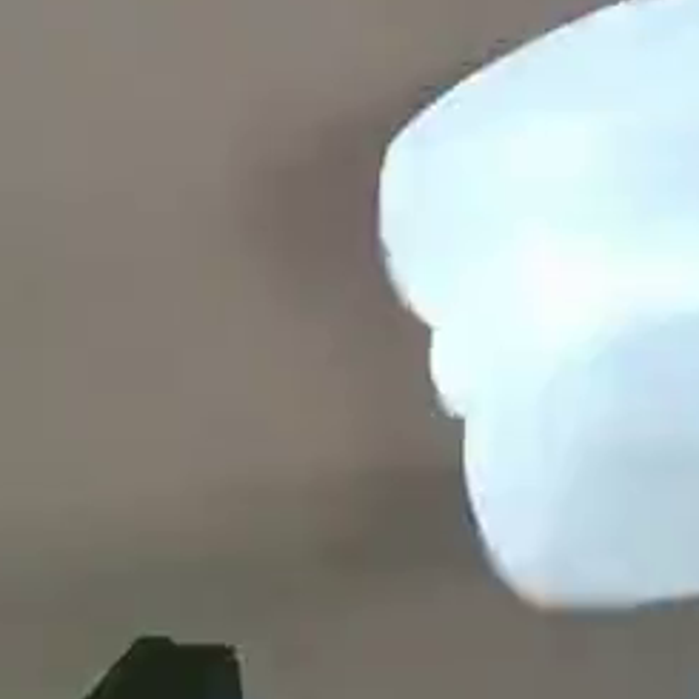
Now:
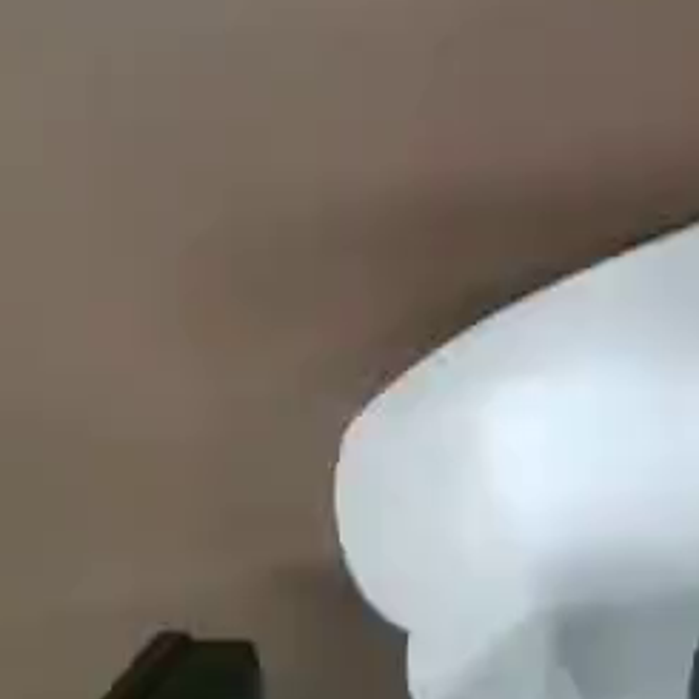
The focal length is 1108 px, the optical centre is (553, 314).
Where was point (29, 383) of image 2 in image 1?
[111, 140]
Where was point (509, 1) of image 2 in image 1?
out of view
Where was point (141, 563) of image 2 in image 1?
[202, 300]
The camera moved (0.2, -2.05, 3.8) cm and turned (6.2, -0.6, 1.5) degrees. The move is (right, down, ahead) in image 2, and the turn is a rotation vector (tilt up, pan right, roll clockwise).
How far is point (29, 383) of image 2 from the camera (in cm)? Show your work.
In image 1: (111, 140)
Lens distortion: small
Corrected for the turn = (111, 140) rotated by (-6.2, 0.6, -1.5) degrees = (126, 273)
Parallax in y = 273 - 383 = -110 px
Pixels from centre = 273 - 314 = -41 px
Depth = (focal length · move down - pixels from centre · move ahead) / parallax = (1108 · (-2.05) - (-41) · 3.8) / (-110) = (-2271.4 - (-155.8)) / (-110) = -2115.6 / (-110) = 19.2 cm
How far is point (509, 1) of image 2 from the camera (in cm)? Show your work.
In image 1: out of view, so can't triangulate
Depth by eye ≈ 16.8 cm
